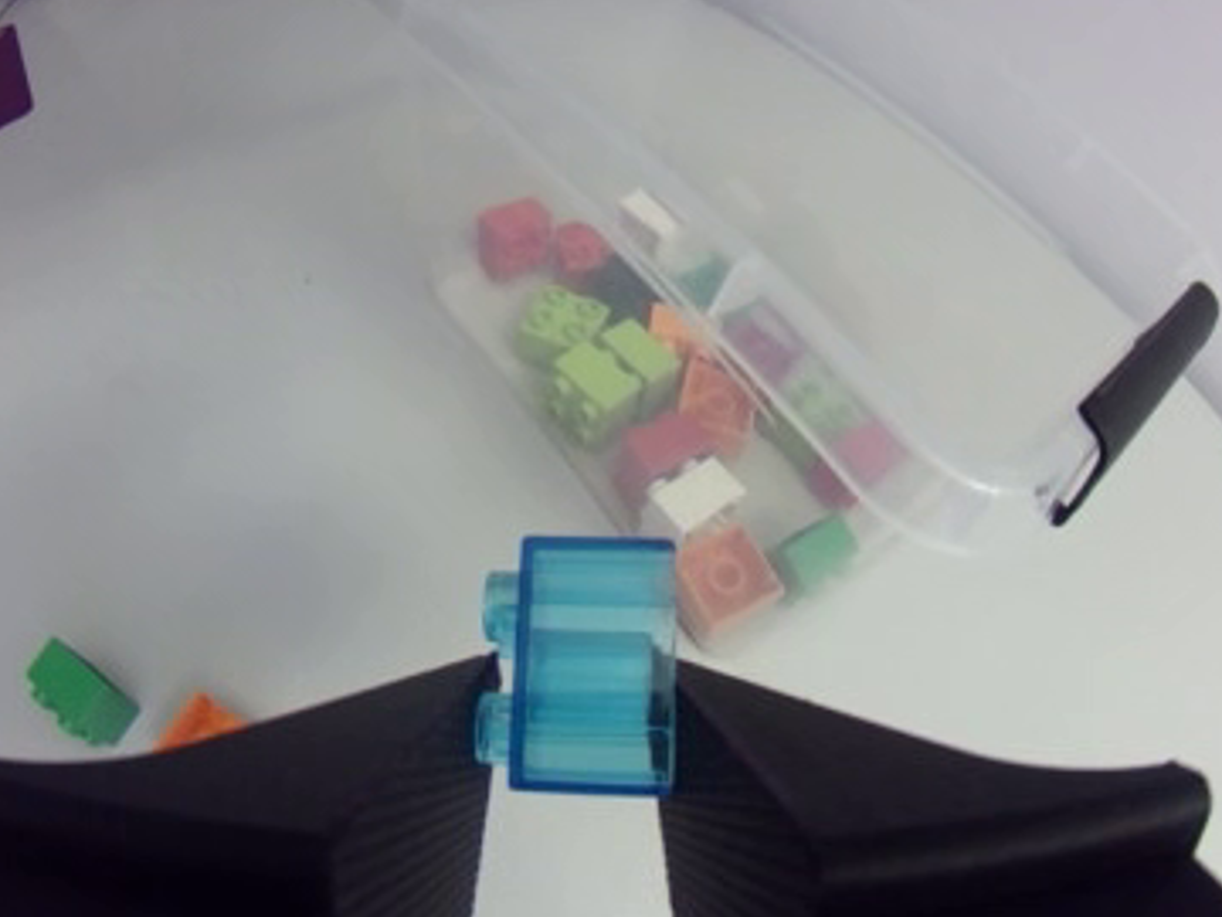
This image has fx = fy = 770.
- Along whichever side is longest, how long is the blue brick at (585, 667), in metres?
- 0.032 m
- Set the gripper width for the blue brick at (585, 667): how wide is it, in metres?
- 0.020 m
